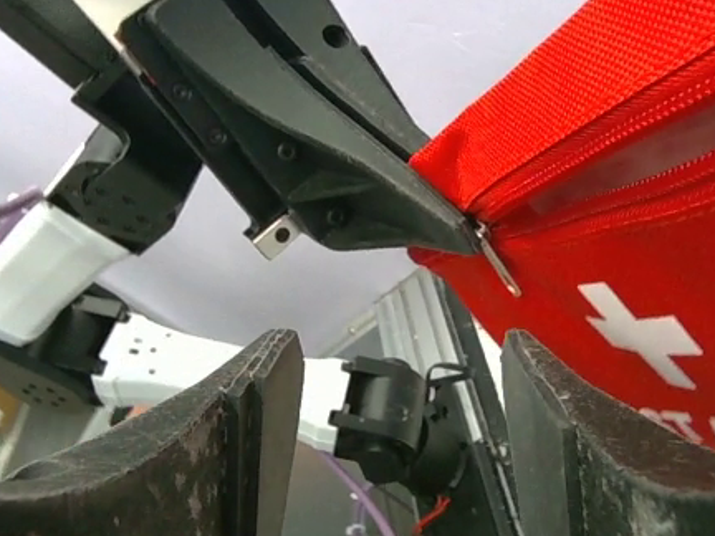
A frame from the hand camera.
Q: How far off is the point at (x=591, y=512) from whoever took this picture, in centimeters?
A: about 6.4 centimeters
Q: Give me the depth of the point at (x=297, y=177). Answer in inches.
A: about 9.1 inches
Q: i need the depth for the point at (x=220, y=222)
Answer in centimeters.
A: about 76.9 centimeters
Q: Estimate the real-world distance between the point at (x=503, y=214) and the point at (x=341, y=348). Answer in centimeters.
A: about 69.6 centimeters
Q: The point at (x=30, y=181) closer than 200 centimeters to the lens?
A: yes
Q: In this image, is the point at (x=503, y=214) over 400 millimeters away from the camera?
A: no
